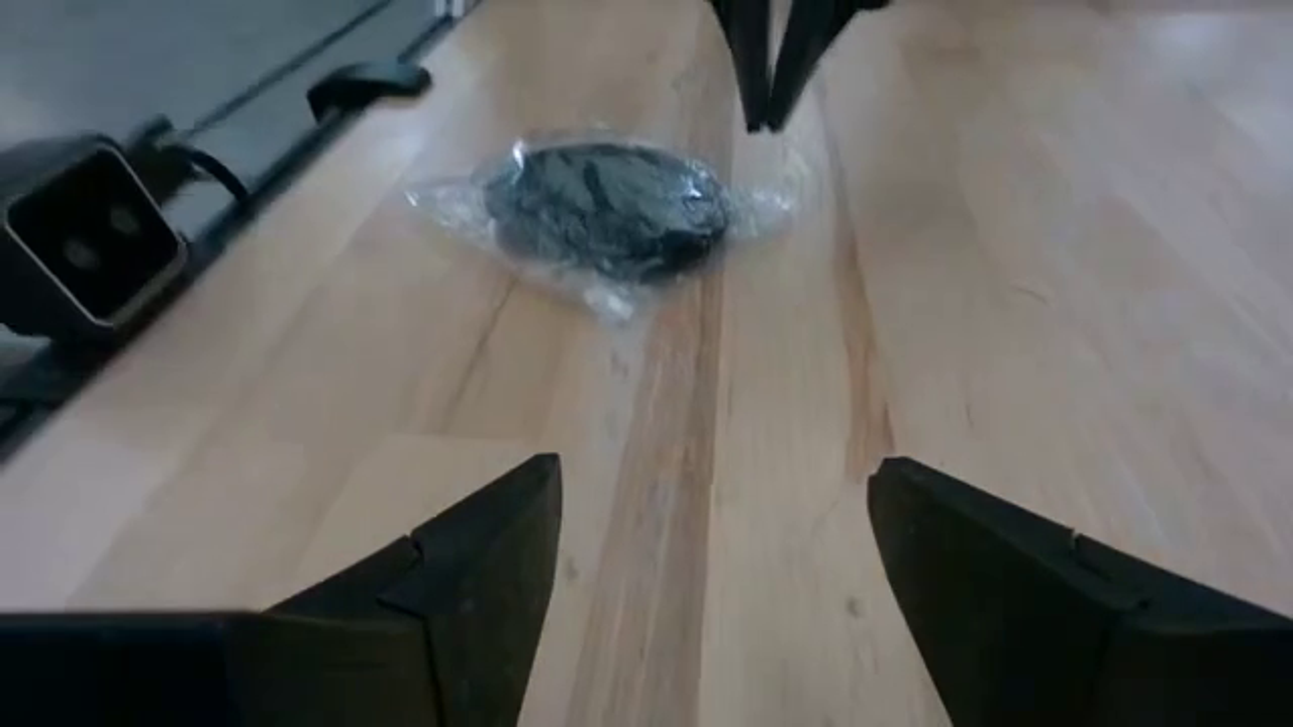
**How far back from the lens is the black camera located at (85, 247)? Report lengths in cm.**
~18.7 centimeters

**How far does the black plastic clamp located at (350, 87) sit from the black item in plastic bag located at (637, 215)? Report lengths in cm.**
~19.5 centimeters

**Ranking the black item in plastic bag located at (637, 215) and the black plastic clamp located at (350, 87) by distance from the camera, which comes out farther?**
the black plastic clamp

